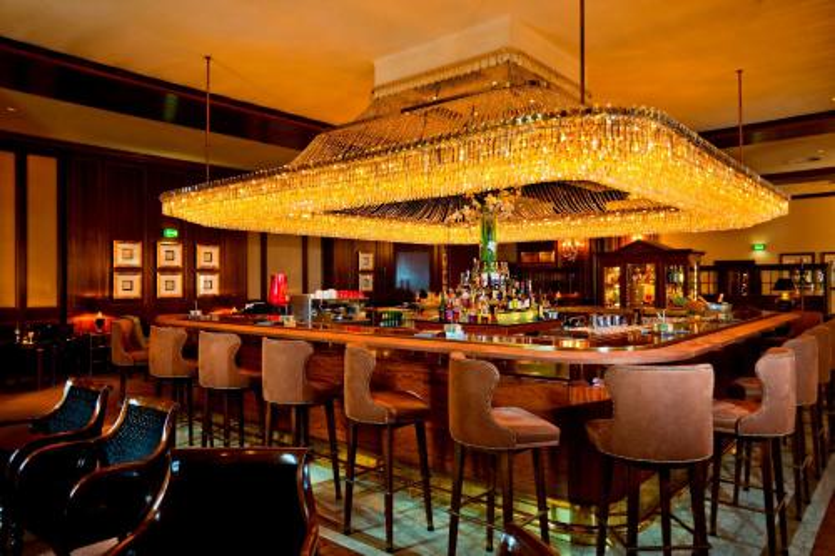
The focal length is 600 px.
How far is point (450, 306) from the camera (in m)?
5.529
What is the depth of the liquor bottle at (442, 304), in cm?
563.7
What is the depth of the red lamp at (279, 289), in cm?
700.8
